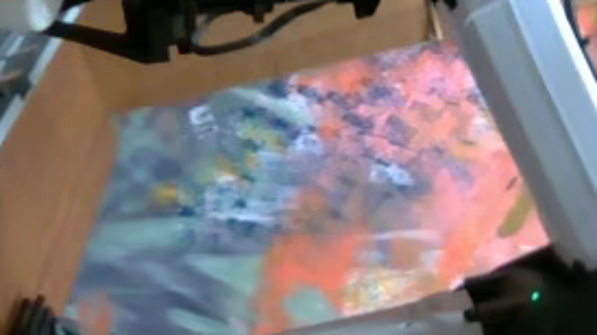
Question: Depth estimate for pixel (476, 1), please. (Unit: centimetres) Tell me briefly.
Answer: 39.5 centimetres or so.

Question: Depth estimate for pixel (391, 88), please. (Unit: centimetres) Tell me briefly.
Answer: 102.5 centimetres or so.

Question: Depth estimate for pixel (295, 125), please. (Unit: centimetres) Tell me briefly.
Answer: 104.2 centimetres or so.

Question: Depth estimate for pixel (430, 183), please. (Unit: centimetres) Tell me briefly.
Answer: 109.0 centimetres or so.

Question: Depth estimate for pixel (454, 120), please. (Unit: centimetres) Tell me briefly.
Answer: 104.9 centimetres or so.

